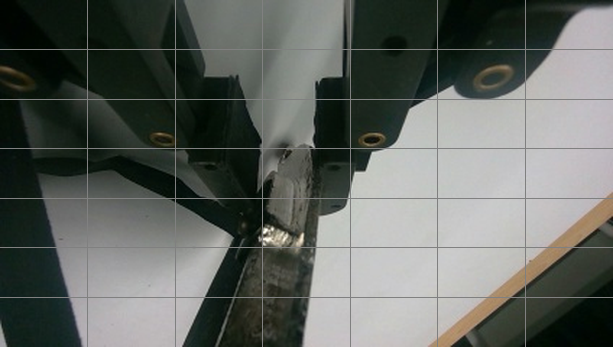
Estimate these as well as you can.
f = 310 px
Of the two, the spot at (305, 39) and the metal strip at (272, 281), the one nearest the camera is the metal strip at (272, 281).
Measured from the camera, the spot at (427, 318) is 313 mm away.
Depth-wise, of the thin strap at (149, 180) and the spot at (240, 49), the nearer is the spot at (240, 49).
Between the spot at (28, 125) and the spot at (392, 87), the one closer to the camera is the spot at (392, 87).
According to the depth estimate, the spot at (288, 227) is 77 mm from the camera.
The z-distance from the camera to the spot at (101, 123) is 123 mm.
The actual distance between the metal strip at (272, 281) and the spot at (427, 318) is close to 304 mm.
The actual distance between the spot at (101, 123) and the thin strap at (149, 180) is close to 31 mm.
